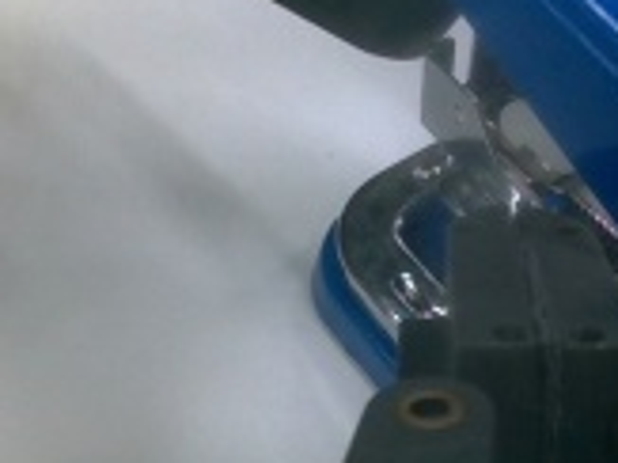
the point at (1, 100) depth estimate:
7.0 in
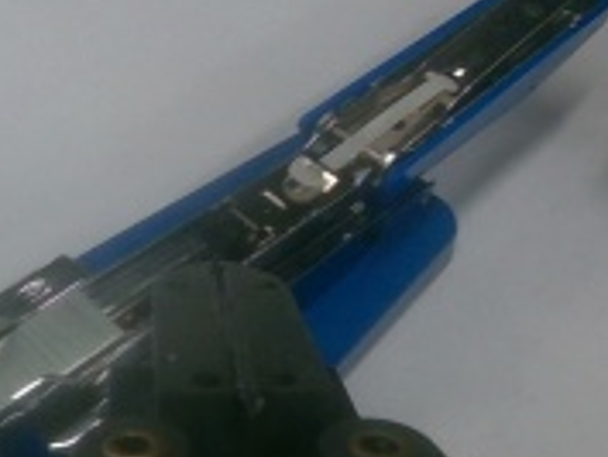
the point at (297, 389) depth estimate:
3.1 in
